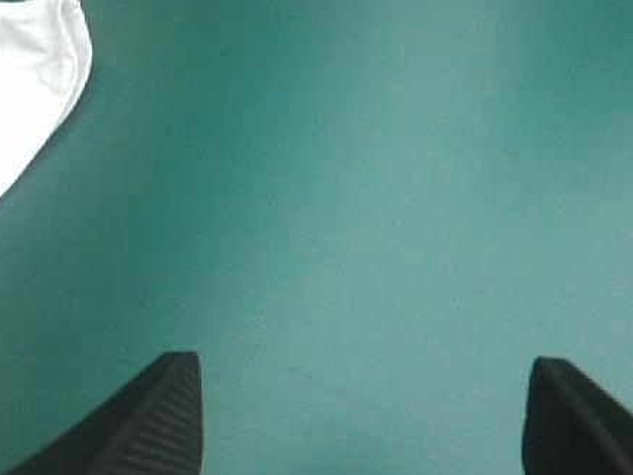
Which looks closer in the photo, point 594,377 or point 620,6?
point 594,377

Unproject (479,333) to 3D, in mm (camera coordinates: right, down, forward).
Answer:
(83, 49, 359)

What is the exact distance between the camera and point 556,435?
0.105 meters

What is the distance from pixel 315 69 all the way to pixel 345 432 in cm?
20.4

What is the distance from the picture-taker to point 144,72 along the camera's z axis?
41.3 cm

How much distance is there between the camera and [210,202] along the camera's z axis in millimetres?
386

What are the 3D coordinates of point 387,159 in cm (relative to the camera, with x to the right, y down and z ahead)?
(4.0, -4.4, 39.3)

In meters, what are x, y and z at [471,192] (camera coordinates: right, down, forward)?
(0.085, -0.025, 0.386)

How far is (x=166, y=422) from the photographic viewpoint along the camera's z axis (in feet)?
0.339

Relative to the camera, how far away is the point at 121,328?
36.3cm

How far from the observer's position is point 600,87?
16.02 inches

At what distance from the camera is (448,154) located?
15.49 inches

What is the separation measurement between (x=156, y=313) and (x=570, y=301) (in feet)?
0.696

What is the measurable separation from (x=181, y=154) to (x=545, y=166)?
0.202m

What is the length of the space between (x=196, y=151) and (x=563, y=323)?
21.6 cm

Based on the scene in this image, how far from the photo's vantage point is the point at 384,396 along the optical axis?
35.0 centimetres

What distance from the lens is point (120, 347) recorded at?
36.0 centimetres

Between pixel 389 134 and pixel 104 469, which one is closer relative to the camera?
pixel 104 469

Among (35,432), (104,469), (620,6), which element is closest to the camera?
(104,469)

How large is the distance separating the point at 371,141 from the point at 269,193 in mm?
65

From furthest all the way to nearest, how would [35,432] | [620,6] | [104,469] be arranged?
1. [620,6]
2. [35,432]
3. [104,469]

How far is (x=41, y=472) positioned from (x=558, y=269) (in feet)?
1.074

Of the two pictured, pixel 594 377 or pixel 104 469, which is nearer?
pixel 104 469
